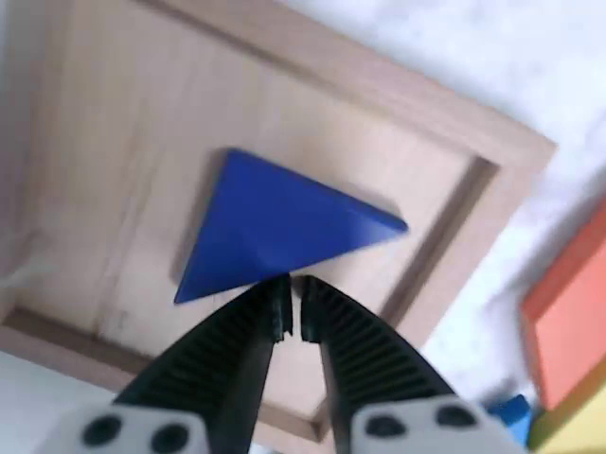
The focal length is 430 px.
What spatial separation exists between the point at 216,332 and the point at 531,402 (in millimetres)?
115

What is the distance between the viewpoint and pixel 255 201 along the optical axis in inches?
4.78

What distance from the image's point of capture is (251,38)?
0.11m

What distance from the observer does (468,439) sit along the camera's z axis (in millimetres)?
71

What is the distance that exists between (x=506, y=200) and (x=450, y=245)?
1.9cm

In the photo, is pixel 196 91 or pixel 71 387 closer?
pixel 196 91

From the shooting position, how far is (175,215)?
0.13 metres

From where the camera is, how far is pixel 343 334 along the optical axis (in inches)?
4.03

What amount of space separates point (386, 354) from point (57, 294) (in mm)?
110

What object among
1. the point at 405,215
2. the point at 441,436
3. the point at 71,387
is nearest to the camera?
the point at 441,436

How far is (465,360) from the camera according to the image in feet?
0.47

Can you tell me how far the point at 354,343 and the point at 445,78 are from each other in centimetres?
7.0

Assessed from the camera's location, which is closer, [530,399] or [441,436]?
[441,436]

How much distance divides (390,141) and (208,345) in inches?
2.78

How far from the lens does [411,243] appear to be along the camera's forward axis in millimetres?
130

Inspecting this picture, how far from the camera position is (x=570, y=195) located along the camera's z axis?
11.9 centimetres

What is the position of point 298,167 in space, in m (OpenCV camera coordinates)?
(0.000, -0.015, 0.122)

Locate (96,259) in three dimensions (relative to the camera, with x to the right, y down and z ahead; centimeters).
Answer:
(-6.4, 1.2, 13.7)

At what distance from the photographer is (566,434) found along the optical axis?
13.9 centimetres

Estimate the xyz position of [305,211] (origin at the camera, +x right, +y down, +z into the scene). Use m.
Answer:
(0.002, -0.003, 0.122)

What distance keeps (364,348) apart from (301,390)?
0.215 ft

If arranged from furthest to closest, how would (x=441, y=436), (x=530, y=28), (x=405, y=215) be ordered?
(x=405, y=215) → (x=530, y=28) → (x=441, y=436)

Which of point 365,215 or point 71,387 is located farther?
point 71,387
